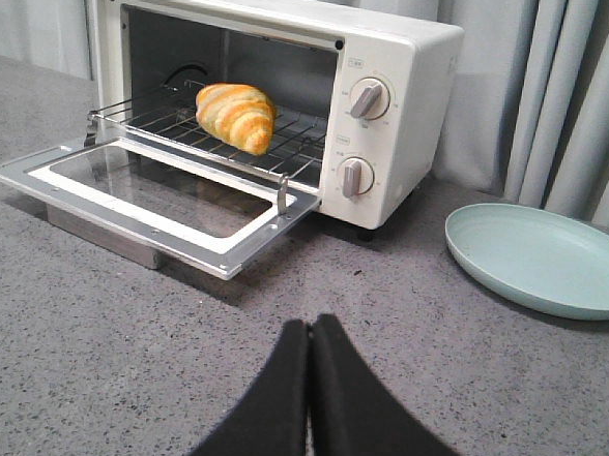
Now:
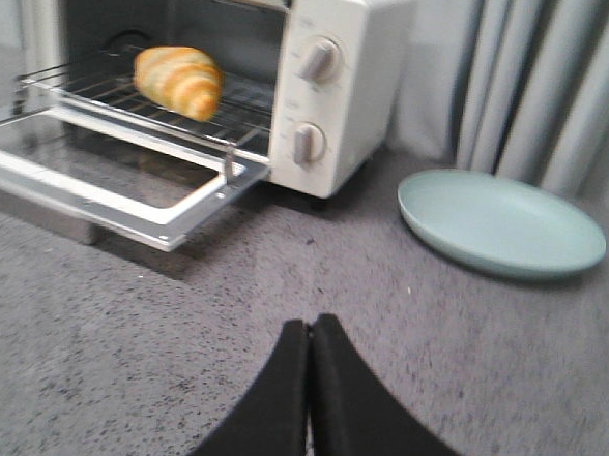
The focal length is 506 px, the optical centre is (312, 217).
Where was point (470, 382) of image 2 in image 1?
[515, 420]
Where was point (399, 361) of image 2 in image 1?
[443, 398]
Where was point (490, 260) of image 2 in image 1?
[537, 297]
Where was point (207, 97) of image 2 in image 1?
[262, 133]
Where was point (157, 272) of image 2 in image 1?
[216, 298]
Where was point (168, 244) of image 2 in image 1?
[226, 273]
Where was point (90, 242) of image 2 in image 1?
[155, 267]
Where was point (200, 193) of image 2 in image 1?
[255, 224]
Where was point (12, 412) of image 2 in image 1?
[89, 426]
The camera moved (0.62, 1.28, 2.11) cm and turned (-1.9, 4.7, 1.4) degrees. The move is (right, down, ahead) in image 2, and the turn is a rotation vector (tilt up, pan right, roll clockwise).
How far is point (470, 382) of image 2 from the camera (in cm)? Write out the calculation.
In image 1: (515, 420)
Lens distortion: small
Without the rotation = (515, 420) rotated by (1.9, -4.7, -1.4) degrees = (471, 391)
Disparity in y = 391 - 382 = 9 px, too small to triangulate
Estimated depth ≈ 33.1 cm
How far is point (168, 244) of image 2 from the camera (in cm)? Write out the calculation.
In image 1: (226, 273)
Lens distortion: small
Without the rotation = (226, 273) rotated by (1.9, -4.7, -1.4) degrees = (184, 260)
Disparity in x = 184 - 168 = 16 px
Pixels from centre = 184 - 312 = -128 px
Depth = (focal length · move right - pixels from centre · move ahead) / disparity = (506 · 0.62 - (-128) · 2.11) / 16 = (313.72 - (-270.08)) / 16 = 583.8 / 16 = 36.5 cm
